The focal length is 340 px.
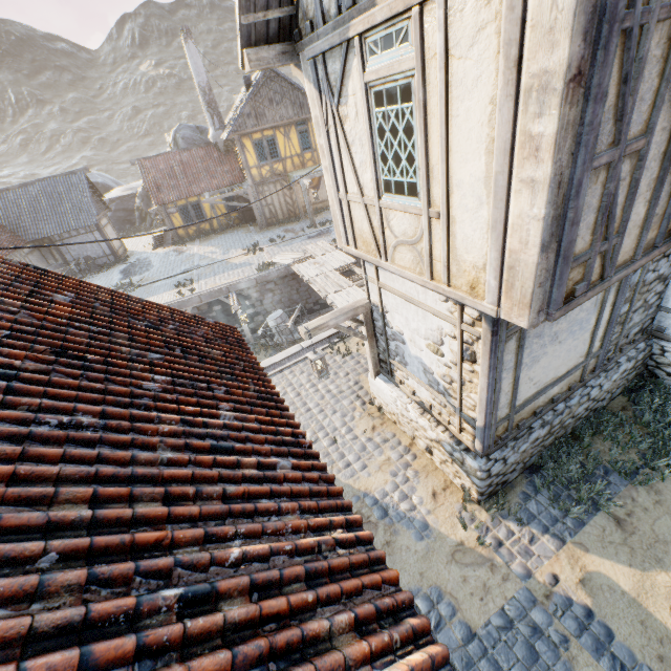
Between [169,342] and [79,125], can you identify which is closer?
[169,342]

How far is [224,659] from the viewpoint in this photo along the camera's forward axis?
1.72m

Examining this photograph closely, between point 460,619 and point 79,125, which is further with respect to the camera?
point 79,125

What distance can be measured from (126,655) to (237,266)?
1856 cm

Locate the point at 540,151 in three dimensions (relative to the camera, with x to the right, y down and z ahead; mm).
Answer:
(1629, -1462, 2666)

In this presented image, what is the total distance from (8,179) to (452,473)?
8104 cm

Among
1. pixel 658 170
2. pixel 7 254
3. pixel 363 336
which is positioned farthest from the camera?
pixel 7 254

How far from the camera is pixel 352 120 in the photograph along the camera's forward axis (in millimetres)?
4535

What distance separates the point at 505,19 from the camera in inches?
96.5

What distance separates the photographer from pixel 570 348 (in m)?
5.56

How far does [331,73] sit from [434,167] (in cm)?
219

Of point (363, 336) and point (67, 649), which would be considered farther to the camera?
point (363, 336)

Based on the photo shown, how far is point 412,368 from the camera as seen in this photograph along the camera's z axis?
6516 mm

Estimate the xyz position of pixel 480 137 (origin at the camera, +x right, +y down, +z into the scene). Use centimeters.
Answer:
(132, -180, 305)

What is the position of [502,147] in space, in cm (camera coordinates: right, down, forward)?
(143, -161, 288)

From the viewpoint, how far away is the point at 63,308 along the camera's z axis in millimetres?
4188

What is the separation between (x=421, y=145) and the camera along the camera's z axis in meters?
3.63

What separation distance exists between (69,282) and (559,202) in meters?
6.27

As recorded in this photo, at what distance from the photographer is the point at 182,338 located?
509 cm

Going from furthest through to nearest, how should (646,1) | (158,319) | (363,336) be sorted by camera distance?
(363,336) > (158,319) > (646,1)

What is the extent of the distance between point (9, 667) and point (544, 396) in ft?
22.1

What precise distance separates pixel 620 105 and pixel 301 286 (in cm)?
1591

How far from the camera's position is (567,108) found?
2.45 meters
